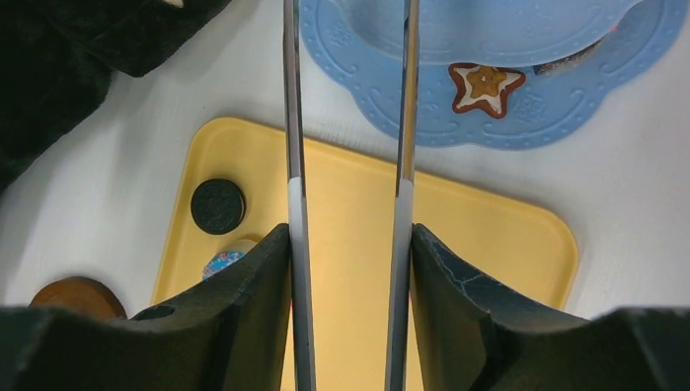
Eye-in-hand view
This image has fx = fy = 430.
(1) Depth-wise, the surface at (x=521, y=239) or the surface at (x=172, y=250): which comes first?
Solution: surface at (x=521, y=239)
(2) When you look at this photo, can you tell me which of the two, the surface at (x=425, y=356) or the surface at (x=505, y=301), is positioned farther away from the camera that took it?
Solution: surface at (x=425, y=356)
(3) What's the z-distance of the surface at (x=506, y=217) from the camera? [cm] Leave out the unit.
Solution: 30.5
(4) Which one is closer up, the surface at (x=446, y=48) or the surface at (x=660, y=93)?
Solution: surface at (x=446, y=48)
